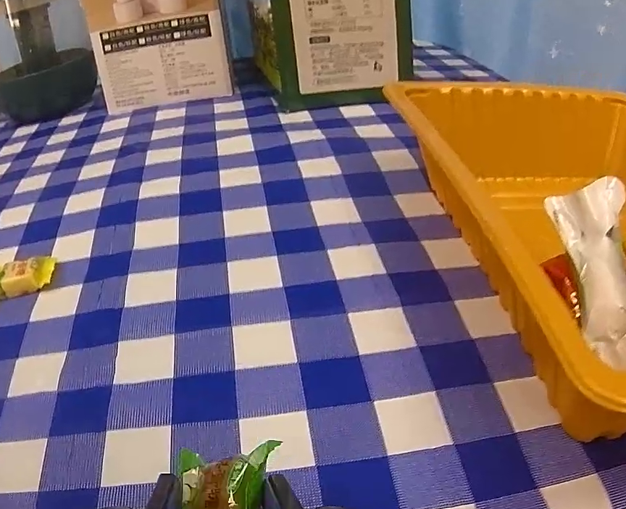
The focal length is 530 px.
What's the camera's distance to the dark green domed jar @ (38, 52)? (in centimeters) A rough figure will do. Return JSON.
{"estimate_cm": 52}

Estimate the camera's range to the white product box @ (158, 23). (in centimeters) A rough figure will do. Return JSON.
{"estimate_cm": 49}

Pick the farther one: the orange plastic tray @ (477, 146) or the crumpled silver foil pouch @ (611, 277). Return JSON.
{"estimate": "orange plastic tray"}

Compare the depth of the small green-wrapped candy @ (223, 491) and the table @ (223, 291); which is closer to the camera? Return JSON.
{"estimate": "small green-wrapped candy"}

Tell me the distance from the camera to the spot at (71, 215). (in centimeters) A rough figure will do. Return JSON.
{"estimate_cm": 35}

